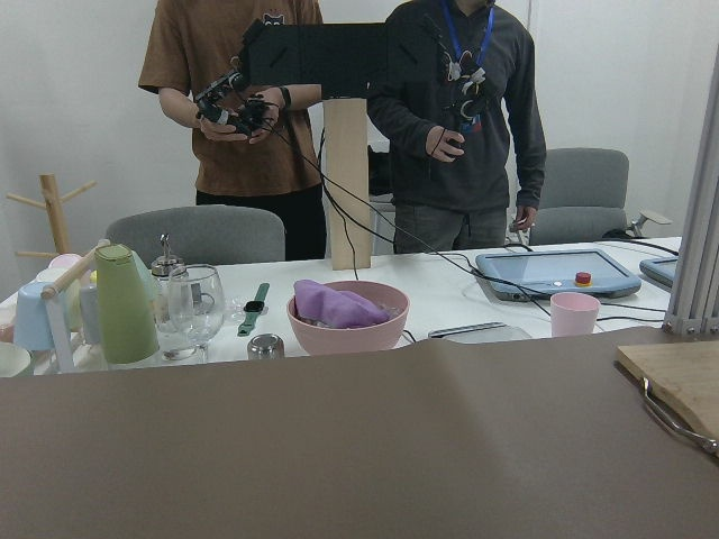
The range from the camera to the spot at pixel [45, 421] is 55 cm.
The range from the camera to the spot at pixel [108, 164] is 235 cm.
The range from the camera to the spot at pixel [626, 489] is 44 cm.
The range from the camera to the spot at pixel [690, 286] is 65 cm.
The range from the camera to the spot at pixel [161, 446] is 51 cm.
